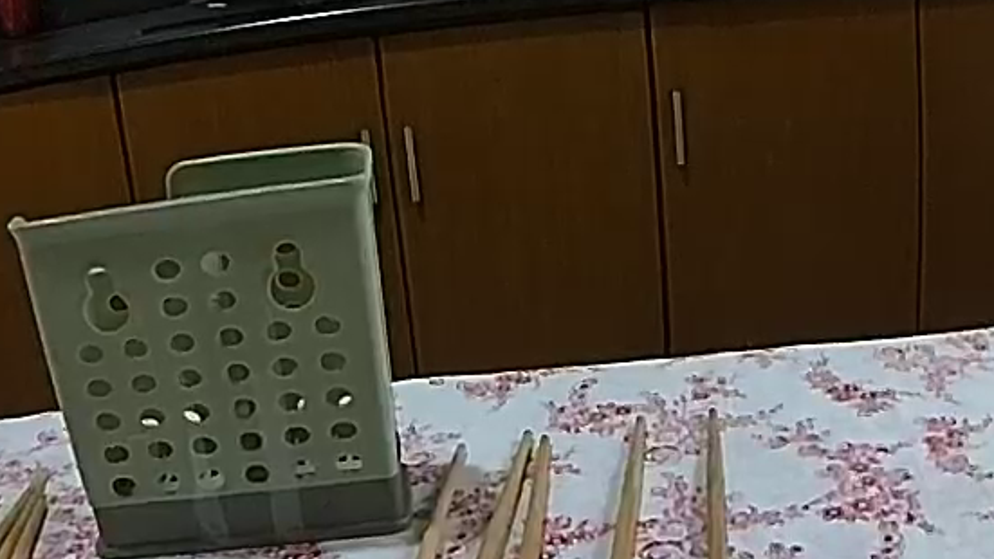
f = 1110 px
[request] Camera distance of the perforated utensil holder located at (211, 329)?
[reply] 0.400 m
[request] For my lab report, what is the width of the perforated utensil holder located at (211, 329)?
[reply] 0.128 m
